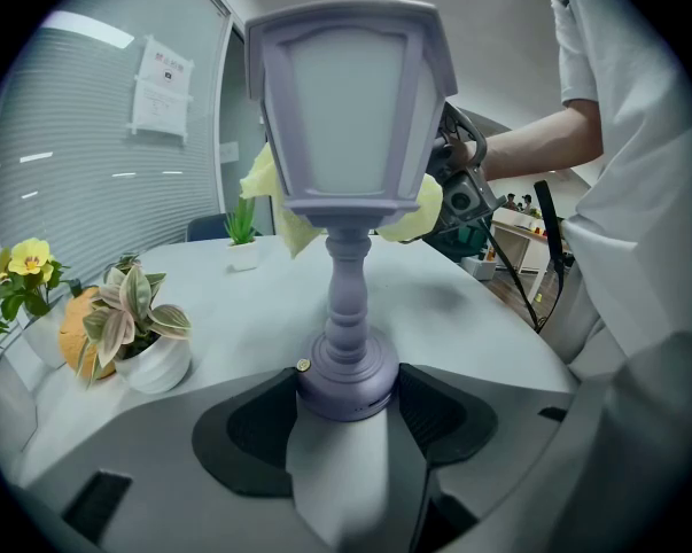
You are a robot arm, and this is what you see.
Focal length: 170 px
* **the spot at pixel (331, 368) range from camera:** 9.0 centimeters.
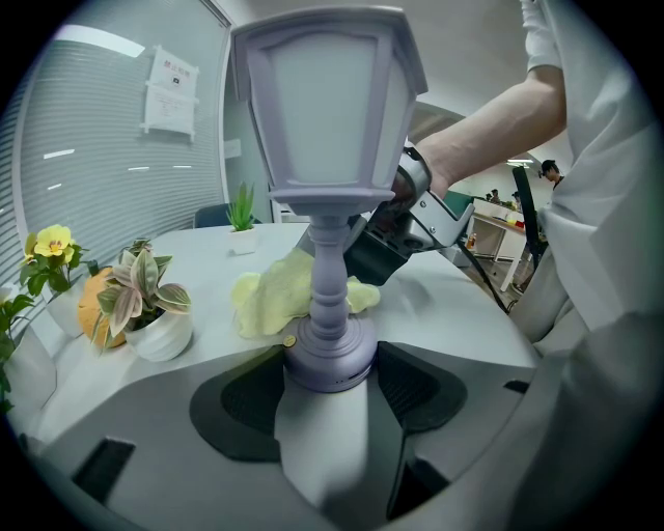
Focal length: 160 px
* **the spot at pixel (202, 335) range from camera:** 11.5 centimeters.
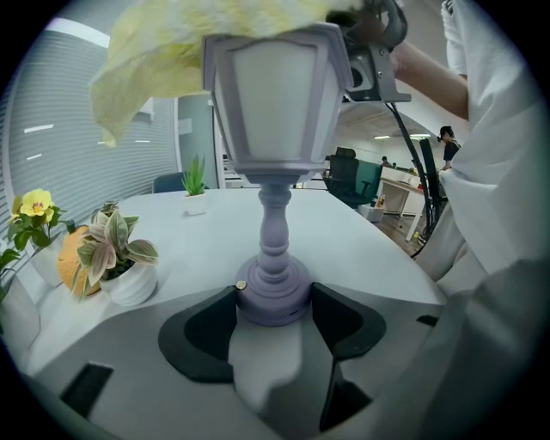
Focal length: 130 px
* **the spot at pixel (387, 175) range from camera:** 165.5 centimeters.
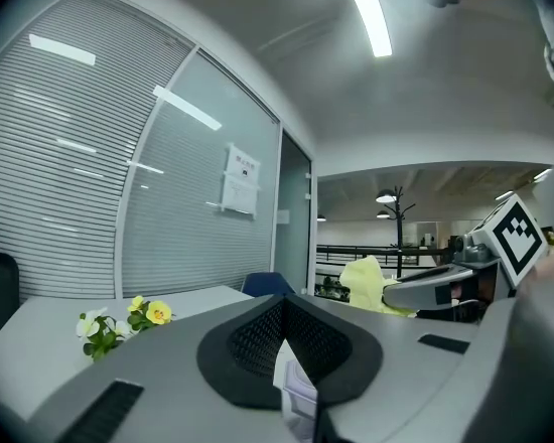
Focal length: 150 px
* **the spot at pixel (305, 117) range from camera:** 211.3 centimeters.
